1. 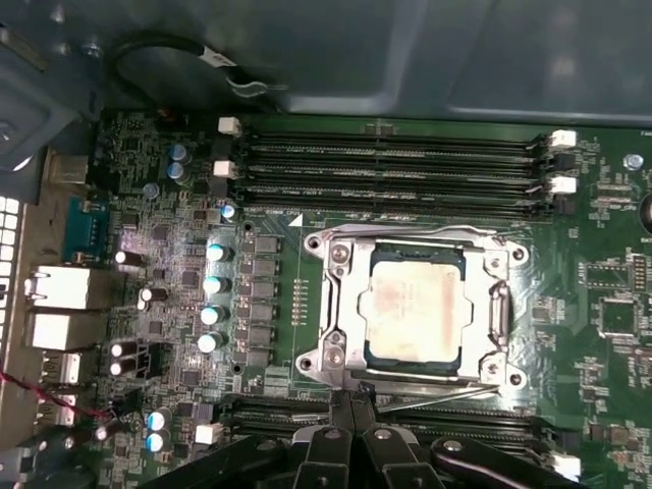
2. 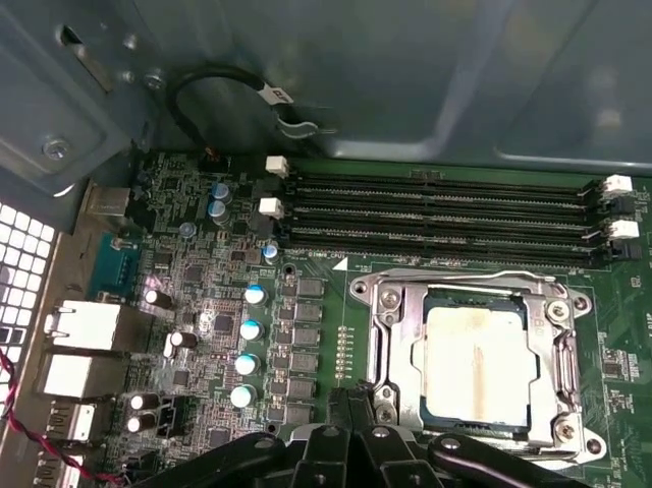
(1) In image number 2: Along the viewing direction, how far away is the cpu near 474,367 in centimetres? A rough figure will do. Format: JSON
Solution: {"estimate_cm": 16}
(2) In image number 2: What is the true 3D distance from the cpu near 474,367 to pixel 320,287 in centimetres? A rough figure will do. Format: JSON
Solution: {"estimate_cm": 7}
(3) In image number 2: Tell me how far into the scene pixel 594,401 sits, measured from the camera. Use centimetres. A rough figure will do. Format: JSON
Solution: {"estimate_cm": 16}
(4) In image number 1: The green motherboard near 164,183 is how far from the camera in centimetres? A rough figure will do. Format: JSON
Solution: {"estimate_cm": 20}
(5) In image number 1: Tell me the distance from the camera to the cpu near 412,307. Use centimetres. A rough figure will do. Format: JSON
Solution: {"estimate_cm": 18}
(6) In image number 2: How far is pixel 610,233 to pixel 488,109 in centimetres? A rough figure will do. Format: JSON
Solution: {"estimate_cm": 7}
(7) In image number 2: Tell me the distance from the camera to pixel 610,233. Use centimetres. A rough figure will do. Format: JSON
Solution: {"estimate_cm": 17}
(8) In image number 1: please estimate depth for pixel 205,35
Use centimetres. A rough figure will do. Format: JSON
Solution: {"estimate_cm": 15}
